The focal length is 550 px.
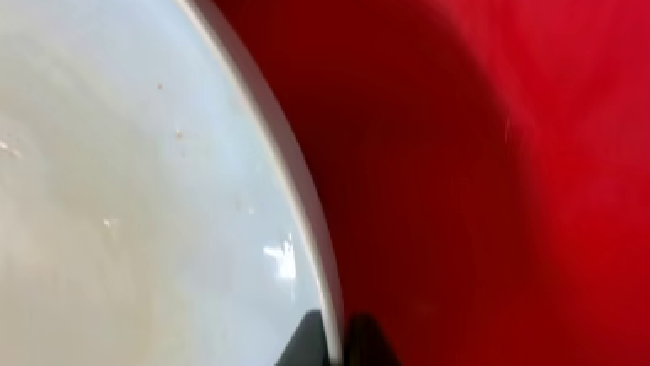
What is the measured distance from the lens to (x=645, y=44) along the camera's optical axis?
87 millimetres

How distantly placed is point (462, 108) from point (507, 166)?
1.4cm

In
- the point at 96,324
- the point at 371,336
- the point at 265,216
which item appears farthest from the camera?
the point at 96,324

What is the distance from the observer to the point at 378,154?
0.111 m

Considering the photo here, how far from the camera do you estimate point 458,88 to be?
101mm

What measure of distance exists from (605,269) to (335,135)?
5.7 cm

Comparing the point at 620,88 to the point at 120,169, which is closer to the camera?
the point at 620,88

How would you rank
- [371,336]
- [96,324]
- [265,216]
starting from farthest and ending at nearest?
[96,324] > [265,216] > [371,336]

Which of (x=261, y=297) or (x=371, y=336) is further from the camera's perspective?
(x=261, y=297)

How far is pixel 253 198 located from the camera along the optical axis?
0.337ft

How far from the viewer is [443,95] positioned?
0.102 metres

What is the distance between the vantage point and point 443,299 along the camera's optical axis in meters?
0.115

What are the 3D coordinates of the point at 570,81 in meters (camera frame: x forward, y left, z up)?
(0.093, -0.043, 0.018)

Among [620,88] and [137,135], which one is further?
[137,135]

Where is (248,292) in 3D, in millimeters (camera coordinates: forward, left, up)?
(109, 15, -21)

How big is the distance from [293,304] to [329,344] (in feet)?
0.073

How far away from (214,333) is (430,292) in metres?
0.045

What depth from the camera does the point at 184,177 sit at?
111 millimetres

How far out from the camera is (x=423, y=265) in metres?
0.114

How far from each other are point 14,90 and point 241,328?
0.075m

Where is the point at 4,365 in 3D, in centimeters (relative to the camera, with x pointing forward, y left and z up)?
(14.9, 8.4, -4.7)

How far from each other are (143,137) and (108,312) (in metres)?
0.044

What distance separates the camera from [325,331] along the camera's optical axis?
0.274 feet
